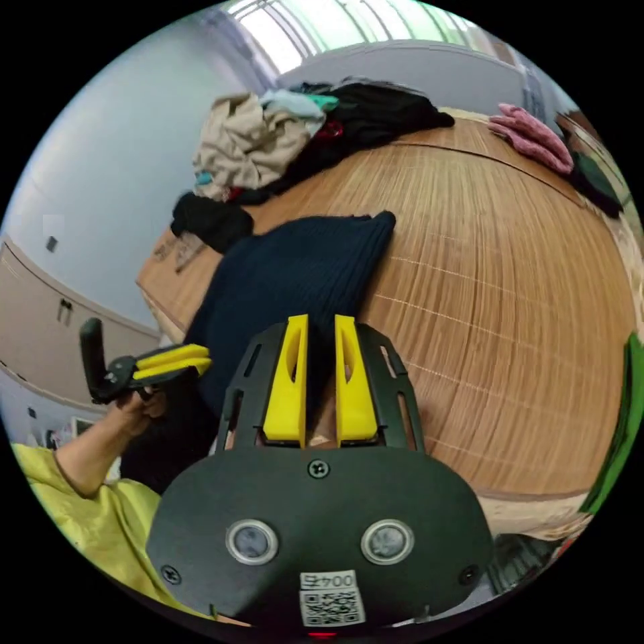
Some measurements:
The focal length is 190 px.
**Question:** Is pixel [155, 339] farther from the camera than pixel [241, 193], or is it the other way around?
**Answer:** Pixel [155, 339]

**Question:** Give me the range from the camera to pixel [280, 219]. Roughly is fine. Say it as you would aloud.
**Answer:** Seventeen inches

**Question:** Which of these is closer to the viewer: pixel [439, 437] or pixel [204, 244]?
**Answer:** Pixel [439, 437]

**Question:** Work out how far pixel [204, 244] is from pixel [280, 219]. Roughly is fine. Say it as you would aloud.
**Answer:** Twelve inches

